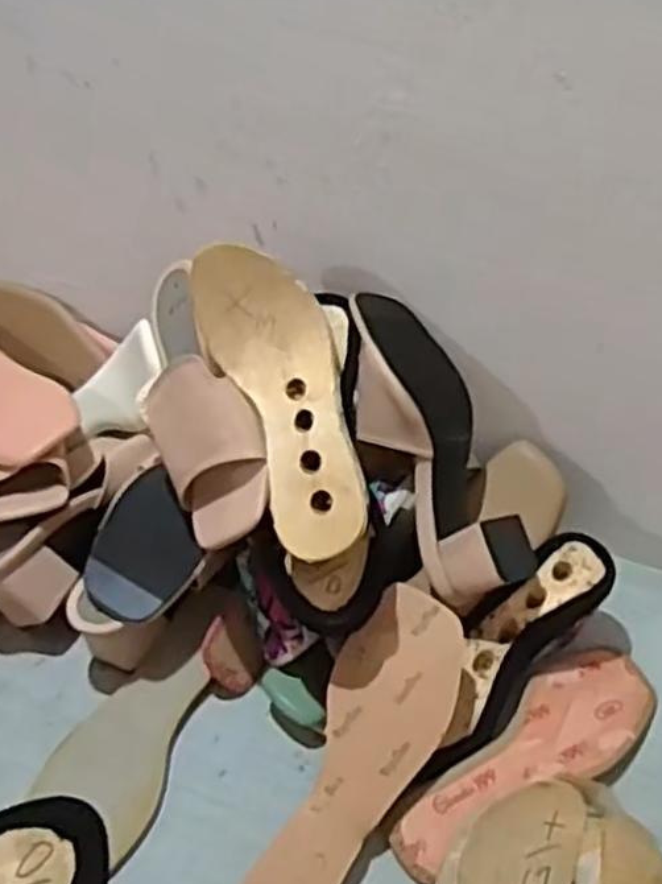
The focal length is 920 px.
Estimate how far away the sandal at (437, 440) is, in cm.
69.1
